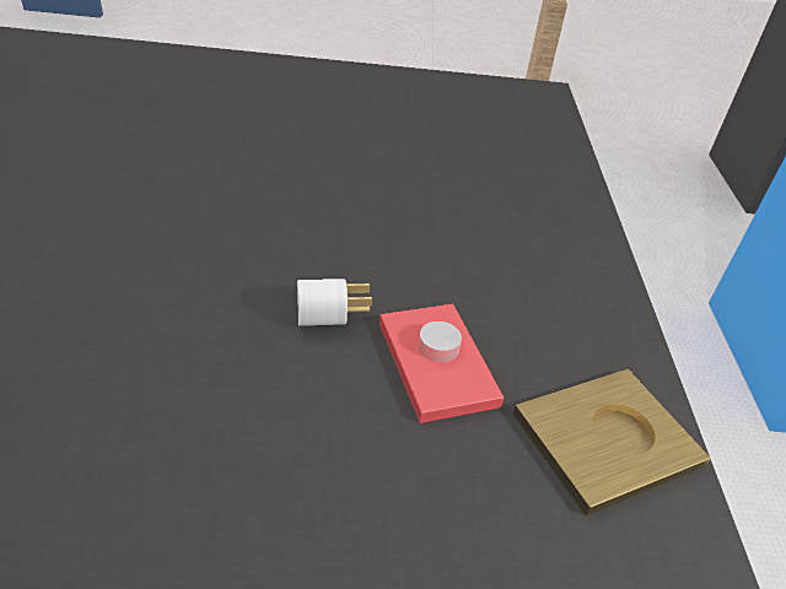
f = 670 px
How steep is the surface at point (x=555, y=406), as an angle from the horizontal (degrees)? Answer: about 0°
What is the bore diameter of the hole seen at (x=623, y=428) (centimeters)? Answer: about 3 centimeters
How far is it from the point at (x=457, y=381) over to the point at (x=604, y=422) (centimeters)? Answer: about 9 centimeters
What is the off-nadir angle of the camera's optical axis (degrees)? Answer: about 49°
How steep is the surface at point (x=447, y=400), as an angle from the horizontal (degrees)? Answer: about 1°
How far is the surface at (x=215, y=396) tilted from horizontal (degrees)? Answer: about 0°
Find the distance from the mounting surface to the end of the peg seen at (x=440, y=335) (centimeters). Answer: about 1 centimeter
